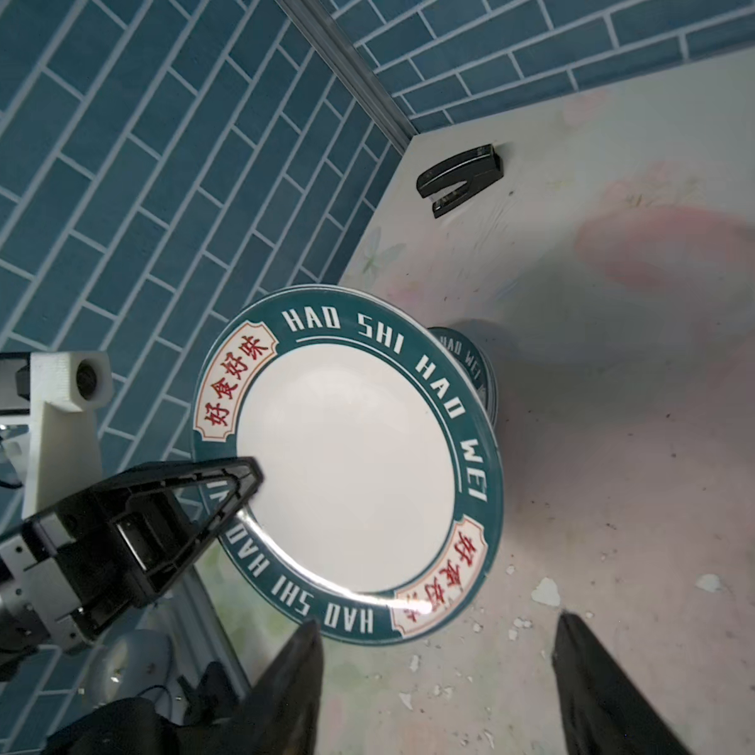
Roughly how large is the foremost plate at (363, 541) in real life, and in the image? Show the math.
True size: about 17.1 cm
Opposite edges: (293, 287), (406, 640)
Size in pixels = sqrt((406 - 293)^2 + (640 - 287)^2) = 371 px
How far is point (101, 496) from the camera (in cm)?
21.5
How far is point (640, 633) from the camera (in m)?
0.261
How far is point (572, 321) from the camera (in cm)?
37.2
